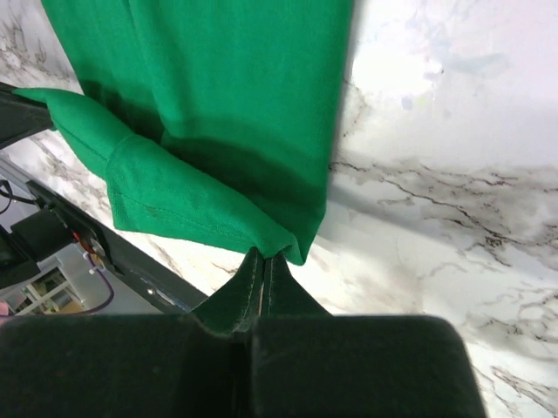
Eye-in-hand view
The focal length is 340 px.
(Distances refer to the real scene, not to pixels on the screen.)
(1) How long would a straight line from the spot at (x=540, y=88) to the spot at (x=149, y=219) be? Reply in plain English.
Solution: In the real scene, the spot at (x=540, y=88) and the spot at (x=149, y=219) are separated by 16.9 cm, point to point.
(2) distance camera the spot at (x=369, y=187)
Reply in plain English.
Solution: The distance from the camera to the spot at (x=369, y=187) is 14.9 cm.
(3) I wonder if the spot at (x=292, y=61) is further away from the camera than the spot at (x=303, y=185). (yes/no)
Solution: no
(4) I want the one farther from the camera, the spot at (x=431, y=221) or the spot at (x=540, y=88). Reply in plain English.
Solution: Comparing the spot at (x=431, y=221) with the spot at (x=540, y=88), the object at greater depth is the spot at (x=431, y=221).
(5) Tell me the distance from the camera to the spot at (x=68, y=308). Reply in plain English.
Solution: In this image, the depth of the spot at (x=68, y=308) is roughly 246.1 cm.
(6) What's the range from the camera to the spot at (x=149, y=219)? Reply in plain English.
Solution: In this image, the depth of the spot at (x=149, y=219) is roughly 17.8 cm.
